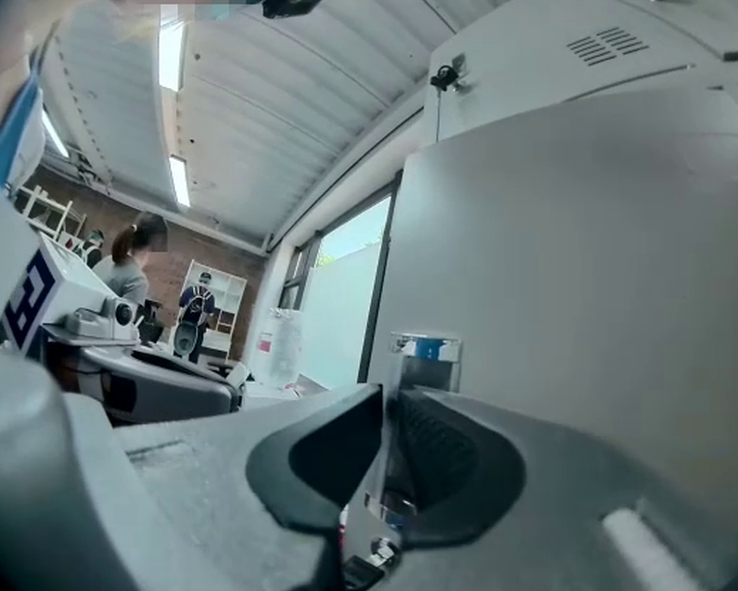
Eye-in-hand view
farther item, the surface at (279,192) vs the surface at (219,308) ... the surface at (219,308)
range to the surface at (280,272) ... 12.3 feet
the surface at (283,220) distance from viewpoint ... 11.6 feet
the surface at (280,272) ↔ the surface at (219,308) distance ... 5.1 feet
